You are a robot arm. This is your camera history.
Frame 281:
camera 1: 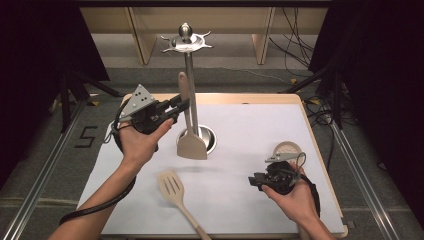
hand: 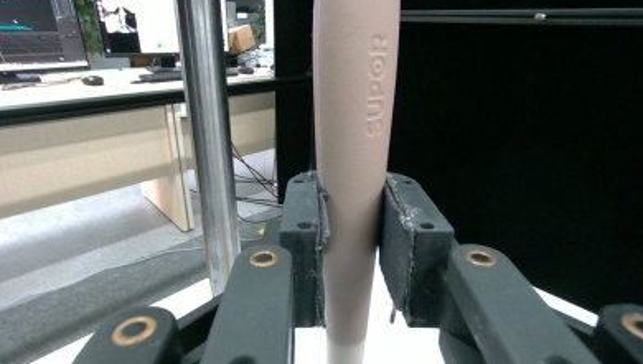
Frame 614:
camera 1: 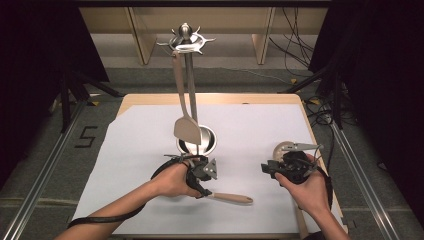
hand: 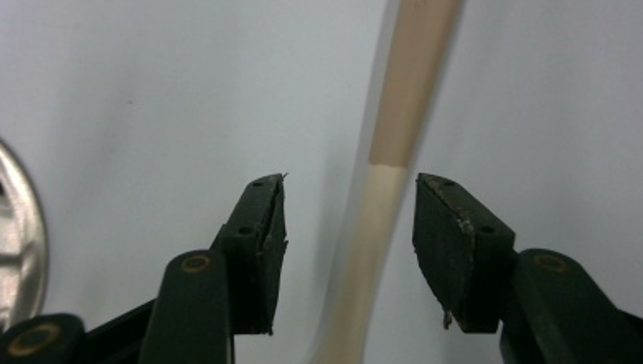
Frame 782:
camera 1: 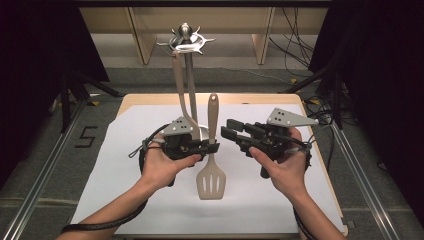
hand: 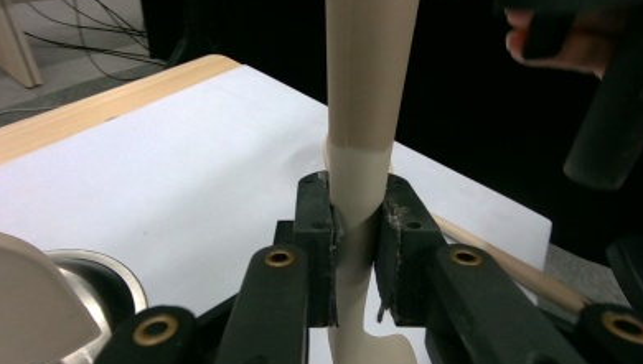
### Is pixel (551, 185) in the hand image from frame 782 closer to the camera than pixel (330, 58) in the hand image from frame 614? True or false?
false

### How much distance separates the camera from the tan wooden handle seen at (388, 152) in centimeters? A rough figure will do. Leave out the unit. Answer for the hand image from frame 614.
15

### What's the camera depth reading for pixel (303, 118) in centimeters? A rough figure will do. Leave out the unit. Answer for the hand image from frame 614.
15

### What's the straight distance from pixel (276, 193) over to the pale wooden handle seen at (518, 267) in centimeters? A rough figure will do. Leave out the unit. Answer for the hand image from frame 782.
27

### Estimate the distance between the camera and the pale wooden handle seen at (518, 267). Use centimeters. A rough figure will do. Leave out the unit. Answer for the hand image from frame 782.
37

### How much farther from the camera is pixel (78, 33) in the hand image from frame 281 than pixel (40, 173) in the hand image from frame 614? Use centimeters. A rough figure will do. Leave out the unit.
141

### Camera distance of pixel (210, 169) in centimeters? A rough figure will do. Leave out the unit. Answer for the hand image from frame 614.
15

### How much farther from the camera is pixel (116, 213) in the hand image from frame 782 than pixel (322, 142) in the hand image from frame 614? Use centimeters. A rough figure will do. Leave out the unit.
19

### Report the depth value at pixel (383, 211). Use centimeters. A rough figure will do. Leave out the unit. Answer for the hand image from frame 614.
14

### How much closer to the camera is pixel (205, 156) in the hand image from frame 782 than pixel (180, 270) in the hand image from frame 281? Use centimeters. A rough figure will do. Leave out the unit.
117

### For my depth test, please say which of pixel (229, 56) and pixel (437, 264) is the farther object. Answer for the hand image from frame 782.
pixel (229, 56)

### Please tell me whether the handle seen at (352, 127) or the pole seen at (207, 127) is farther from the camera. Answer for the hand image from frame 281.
pole

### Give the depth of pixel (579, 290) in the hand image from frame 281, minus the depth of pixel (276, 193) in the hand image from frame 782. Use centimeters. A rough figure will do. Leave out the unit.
67

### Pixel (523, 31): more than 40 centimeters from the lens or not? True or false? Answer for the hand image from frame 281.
true

